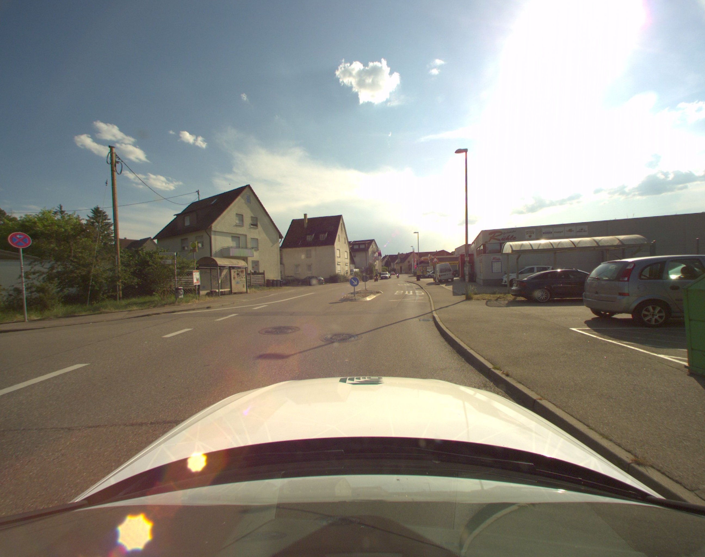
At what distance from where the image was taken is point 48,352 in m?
5.93

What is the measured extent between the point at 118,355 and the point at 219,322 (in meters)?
3.70

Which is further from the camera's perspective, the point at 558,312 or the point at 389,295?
the point at 389,295

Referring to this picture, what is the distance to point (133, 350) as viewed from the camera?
19.5 feet

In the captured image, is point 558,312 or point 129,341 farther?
point 558,312

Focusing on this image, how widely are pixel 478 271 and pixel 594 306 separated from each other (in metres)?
22.2

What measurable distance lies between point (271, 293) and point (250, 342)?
15465 millimetres

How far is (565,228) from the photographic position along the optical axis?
67.4 ft

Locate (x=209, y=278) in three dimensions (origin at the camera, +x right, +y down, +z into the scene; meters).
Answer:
(-10.36, 0.12, 18.47)

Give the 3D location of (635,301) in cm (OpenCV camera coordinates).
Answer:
(628, 55, 596)

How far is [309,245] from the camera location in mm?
47428

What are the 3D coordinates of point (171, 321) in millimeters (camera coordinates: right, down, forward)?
(-6808, 1619, 9662)

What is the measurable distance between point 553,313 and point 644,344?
3.90 metres

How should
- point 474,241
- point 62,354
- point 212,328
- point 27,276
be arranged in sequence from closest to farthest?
point 62,354
point 212,328
point 27,276
point 474,241

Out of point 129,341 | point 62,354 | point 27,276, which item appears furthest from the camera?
point 27,276

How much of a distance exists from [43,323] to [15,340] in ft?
10.6

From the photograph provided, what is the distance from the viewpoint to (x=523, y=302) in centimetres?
1213

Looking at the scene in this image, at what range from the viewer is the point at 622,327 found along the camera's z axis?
6012 millimetres

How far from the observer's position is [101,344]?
21.6ft

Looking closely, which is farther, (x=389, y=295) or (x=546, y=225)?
(x=546, y=225)

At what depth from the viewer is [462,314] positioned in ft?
29.8

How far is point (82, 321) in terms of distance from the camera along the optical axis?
34.1ft

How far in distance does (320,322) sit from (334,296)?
995 cm
